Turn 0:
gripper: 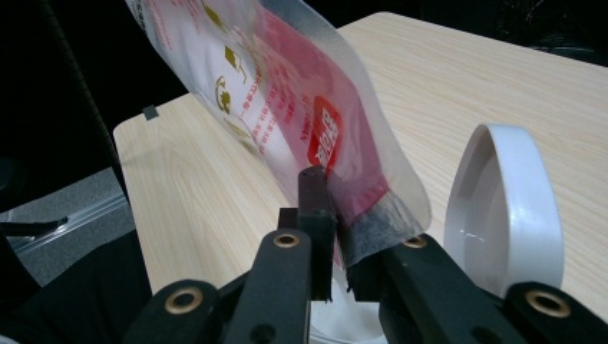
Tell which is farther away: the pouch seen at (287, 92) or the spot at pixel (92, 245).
the spot at pixel (92, 245)
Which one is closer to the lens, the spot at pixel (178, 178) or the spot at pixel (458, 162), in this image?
the spot at pixel (458, 162)
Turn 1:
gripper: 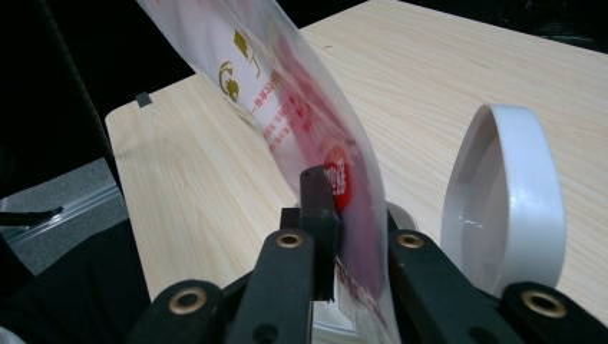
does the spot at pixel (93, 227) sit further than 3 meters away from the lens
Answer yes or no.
no
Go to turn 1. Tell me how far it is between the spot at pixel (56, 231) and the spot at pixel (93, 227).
0.151 meters
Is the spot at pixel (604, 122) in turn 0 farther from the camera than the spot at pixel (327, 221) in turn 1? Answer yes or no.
yes
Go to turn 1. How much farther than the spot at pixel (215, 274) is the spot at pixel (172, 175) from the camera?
0.100 meters
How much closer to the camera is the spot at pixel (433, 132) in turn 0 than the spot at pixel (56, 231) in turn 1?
0.778 meters
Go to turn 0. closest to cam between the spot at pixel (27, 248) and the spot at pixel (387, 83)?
the spot at pixel (387, 83)
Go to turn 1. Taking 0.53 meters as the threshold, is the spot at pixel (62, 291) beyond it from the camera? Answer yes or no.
no
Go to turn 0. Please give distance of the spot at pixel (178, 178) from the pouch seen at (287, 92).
0.325 meters
